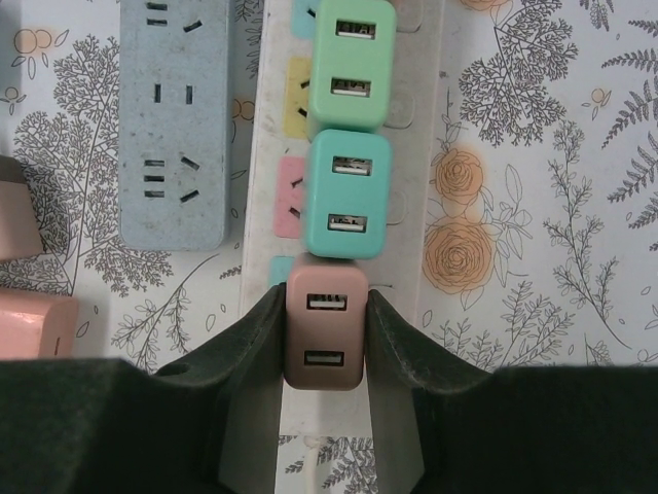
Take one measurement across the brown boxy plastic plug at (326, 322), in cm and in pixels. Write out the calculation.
True size: about 4.1 cm
Endpoints: (325, 390), (327, 260)
Apparent size = sqrt((327 - 325)^2 + (390 - 260)^2) = 130 px
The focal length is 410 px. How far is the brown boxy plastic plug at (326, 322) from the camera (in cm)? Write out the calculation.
Depth = focal length * true size / apparent size = 410 * 4.1 / 130 = 12.9 cm
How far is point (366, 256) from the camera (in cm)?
12.9
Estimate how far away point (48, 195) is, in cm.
18.7
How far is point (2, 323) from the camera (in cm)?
16.1
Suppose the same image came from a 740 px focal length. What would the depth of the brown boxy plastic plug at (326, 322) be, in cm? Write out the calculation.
Depth = focal length * true size / apparent size = 740 * 4.1 / 130 = 23.3 cm
